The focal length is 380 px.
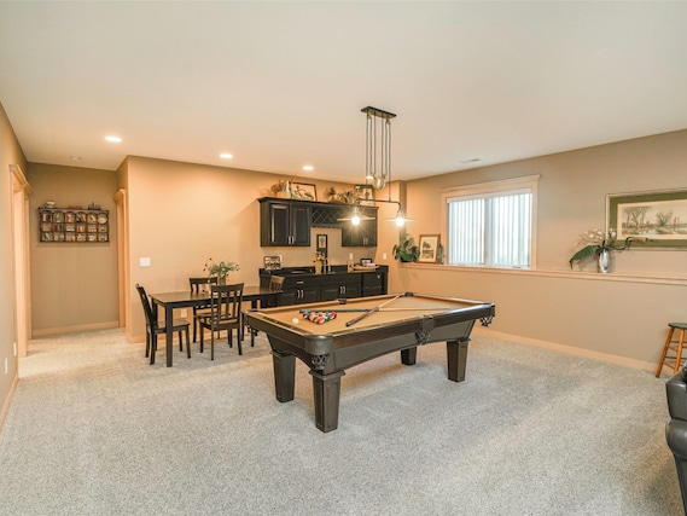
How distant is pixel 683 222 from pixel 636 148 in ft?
3.30

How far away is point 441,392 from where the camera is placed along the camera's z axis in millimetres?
3582

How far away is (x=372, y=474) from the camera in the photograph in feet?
7.59

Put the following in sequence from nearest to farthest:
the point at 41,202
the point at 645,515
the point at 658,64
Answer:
the point at 645,515, the point at 658,64, the point at 41,202

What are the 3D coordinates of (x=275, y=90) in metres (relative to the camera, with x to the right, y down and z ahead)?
(-0.55, -1.36, 3.09)

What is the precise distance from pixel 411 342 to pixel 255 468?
1569 mm

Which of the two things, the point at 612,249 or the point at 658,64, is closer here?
the point at 658,64

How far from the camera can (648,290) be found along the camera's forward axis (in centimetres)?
430

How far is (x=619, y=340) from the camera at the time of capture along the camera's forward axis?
4.52 meters

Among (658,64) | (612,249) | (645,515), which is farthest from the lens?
(612,249)

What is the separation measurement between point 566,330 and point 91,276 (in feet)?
23.7

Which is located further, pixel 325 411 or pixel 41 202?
pixel 41 202

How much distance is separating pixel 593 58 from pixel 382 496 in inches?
122

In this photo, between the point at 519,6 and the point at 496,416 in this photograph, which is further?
the point at 496,416

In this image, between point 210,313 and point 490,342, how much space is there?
12.7 ft

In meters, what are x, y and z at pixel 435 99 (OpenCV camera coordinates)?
(0.80, -1.37, 3.29)

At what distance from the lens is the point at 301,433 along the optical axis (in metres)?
2.82

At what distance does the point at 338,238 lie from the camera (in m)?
7.48

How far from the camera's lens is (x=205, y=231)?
19.5 ft

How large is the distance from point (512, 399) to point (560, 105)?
2680mm

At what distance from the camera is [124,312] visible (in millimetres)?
6244

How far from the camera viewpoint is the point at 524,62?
261cm

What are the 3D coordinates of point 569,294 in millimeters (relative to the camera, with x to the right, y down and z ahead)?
(2963, 476, 4956)
